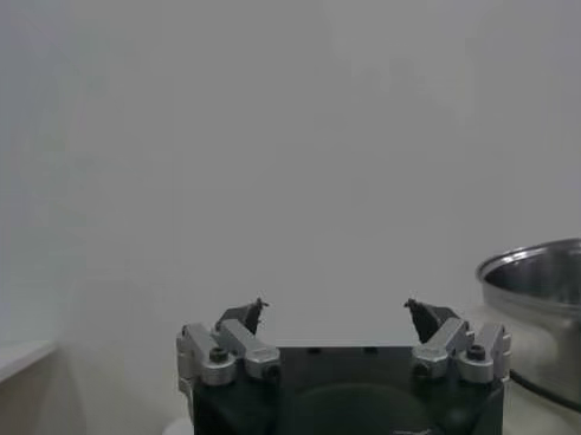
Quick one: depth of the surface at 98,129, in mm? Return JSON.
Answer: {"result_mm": 612}
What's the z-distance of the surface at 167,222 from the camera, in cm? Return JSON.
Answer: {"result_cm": 62.5}
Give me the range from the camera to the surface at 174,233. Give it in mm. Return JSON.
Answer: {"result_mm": 627}
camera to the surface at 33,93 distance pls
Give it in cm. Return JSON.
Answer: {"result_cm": 60.9}
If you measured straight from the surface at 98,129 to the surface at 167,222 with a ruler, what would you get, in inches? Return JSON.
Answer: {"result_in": 6.9}
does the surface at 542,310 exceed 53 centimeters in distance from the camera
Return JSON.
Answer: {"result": false}
